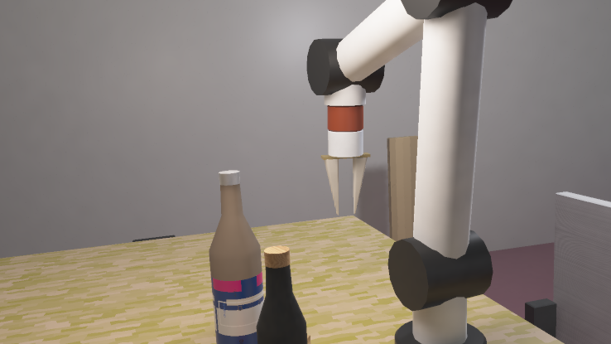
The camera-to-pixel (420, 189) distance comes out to twenty-nine inches.
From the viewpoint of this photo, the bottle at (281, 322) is twenty-four inches away.
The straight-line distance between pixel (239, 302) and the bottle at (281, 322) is seven inches.
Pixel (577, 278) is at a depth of seventy-seven inches.
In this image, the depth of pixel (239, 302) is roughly thirty inches.
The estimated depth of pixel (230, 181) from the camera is thirty inches.
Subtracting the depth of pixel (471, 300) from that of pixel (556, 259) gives forty-one inches.
